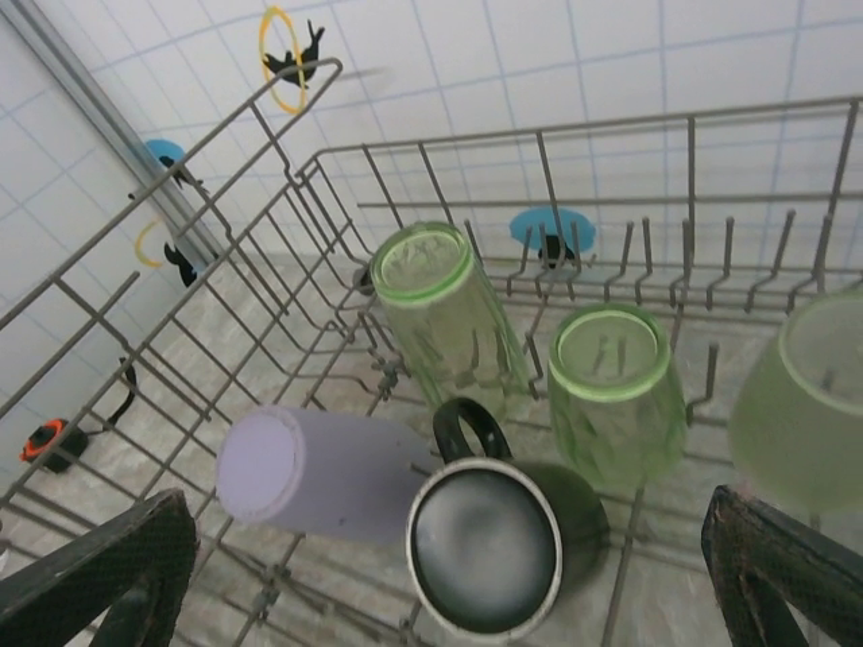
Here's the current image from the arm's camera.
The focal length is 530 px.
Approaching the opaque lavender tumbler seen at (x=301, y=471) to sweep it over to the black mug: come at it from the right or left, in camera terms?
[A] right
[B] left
[B]
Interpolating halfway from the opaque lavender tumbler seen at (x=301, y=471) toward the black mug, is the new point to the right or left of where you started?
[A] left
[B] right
[B]
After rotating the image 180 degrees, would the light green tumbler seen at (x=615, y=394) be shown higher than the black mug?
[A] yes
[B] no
[B]
